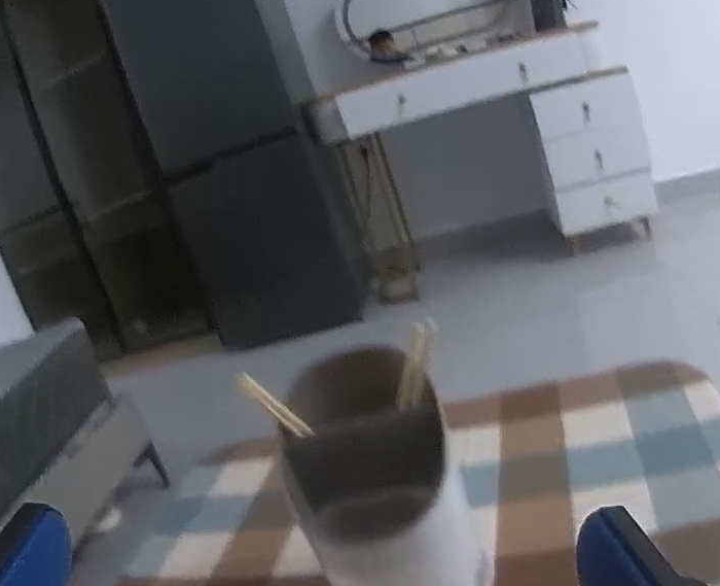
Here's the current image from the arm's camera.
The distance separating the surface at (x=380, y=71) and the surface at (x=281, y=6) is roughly 44 cm.
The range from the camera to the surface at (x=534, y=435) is 58 cm.
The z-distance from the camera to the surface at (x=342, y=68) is 230 cm.
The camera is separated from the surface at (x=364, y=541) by 36 cm.
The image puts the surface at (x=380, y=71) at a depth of 227 cm.
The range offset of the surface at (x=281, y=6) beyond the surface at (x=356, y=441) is 171 cm.
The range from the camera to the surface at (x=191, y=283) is 218 cm.
